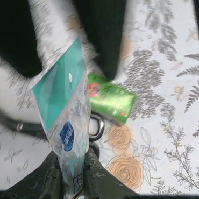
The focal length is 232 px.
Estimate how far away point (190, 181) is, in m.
0.258
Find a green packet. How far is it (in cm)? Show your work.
Location: (110, 98)
Edges: (100, 114), (114, 84)
Apparent size = √((114 − 100)² + (114 − 84)²) = 33 px
Physical size ≈ 3.6 cm
Depth = focal length × physical size ÷ apparent size = 232 × 3.6 ÷ 33 = 25.3 cm
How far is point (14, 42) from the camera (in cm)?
8.7
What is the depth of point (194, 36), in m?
0.281
